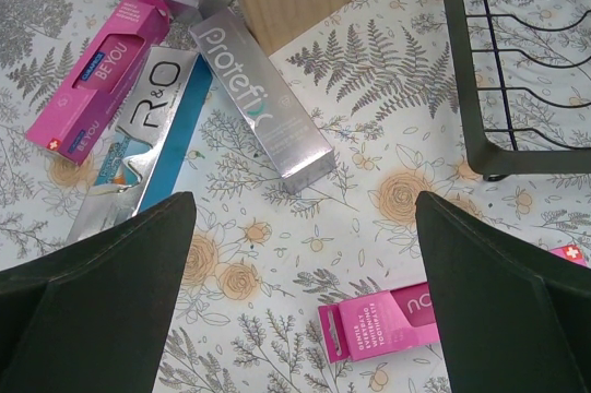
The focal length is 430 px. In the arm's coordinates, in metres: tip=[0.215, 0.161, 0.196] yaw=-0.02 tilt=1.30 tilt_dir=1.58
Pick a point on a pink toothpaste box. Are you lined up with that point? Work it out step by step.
Pink toothpaste box: at (70, 124)
Where the gripper would land if lowered vertically: (337, 276)
Offset right in the image ≈ -0.216 m
Offset up in the image ≈ 0.120 m
Image right, in the arm's axes = (cos(yaw), sin(yaw)) = (cos(-0.02), sin(-0.02)) = (1.000, -0.020)
Image up, in the arm's axes = (-sin(yaw), cos(yaw)) = (0.020, 1.000)
Move = offset right × image right + offset up × image up = -0.216 × (1.000, -0.020) + 0.120 × (0.020, 1.000) = (-0.214, 0.124) m
Goal = tip + move = (0.215, 0.161) + (-0.214, 0.124) = (0.001, 0.285) m
Length of the move = √((-0.214)² + 0.124²) = 0.247 m
Lined up (within 0.02 m)? 0.247 ≥ 0.02, so no
